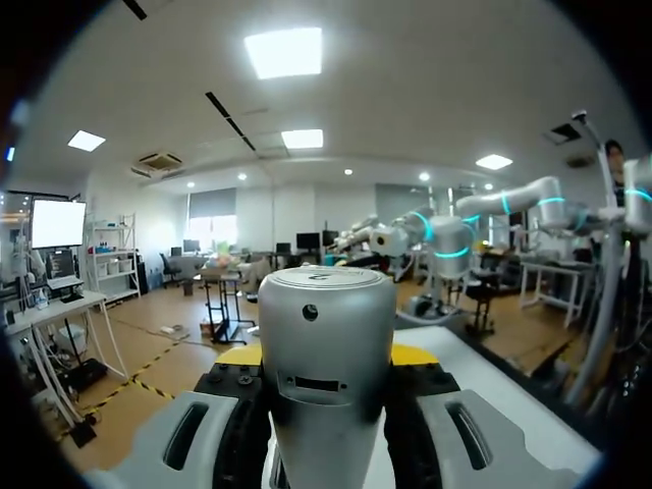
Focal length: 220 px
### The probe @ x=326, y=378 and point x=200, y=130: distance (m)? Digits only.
3.26

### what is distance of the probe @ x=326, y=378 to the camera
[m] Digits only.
0.07

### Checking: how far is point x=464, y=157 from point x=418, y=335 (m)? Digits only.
4.07

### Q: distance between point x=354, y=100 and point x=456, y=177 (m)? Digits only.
3.64

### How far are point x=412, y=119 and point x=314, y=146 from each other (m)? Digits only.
1.66

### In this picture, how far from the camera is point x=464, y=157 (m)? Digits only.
3.29

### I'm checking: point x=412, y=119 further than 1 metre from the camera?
yes

